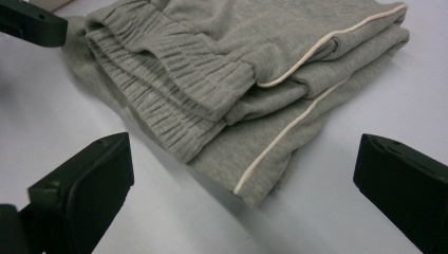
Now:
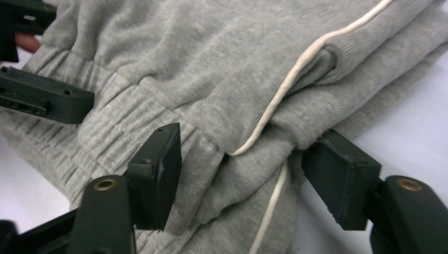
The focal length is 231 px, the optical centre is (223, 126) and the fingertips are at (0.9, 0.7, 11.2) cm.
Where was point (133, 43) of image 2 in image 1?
[193, 10]
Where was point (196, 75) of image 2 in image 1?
[234, 40]
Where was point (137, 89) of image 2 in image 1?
[194, 37]
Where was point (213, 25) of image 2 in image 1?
[249, 14]
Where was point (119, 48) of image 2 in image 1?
[183, 9]
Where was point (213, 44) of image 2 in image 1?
[249, 24]
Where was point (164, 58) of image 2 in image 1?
[217, 26]
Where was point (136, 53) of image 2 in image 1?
[193, 17]
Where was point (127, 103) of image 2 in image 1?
[186, 39]
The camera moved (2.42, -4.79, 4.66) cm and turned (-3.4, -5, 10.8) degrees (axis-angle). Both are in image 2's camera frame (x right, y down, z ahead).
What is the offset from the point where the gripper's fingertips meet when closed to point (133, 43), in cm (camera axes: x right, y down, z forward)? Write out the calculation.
Match in image 1: (193, 10)
Lens distortion: small
Corrected for the turn = (193, 10) rotated by (3.4, 5, -10.8) degrees = (190, 0)
Parallax in x = 190 - 133 = 57 px
Pixels from centre = 190 - 223 = -33 px
Depth = (focal length × move right - pixels from centre × move ahead) / parallax = (231 × 2.42 - (-33) × 4.66) / 57 = (559.02 - (-153.78)) / 57 = 712.8 / 57 = 12.5 cm
Right of the camera = (x - centre x) × depth / focal length = (133 - 223) × 12.5 / 231 = -4.9 cm
Down from the camera = (y - centre y) × depth / focal length = (43 - 126) × 12.5 / 231 = -4.5 cm
From the fingertips = (right, down, depth) - fingertips = (-4.9, -4.5, 12.5) - (0.9, 0.7, 11.2) = (-5.8, -5.2, 1.3) cm
Between the fingers? no
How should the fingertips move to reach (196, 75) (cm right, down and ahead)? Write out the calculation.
Match in image 1: (234, 40)
Lens distortion: small
Corrected for the turn = (234, 40) rotated by (3.4, 5, -10.8) degrees = (237, 21)
Parallax in y = 21 - 75 = -54 px
Pixels from centre = 21 - 126 = -105 px
Depth = (focal length × move down - pixels from centre × move ahead) / parallax = (231 × (-4.79) - (-105) × 4.66) / (-54) = (-1106.49 - (-489.3)) / (-54) = -617.19 / (-54) = 11.4 cm
Right of the camera = (x - centre x) × depth / focal length = (196 - 223) × 11.4 / 231 = -1.3 cm
Down from the camera = (y - centre y) × depth / focal length = (75 - 126) × 11.4 / 231 = -2.5 cm
From the fingertips = (right, down, depth) - fingertips = (-1.3, -2.5, 11.4) - (0.9, 0.7, 11.2) = (-2.2, -3.2, 0.2) cm
Between the fingers? no
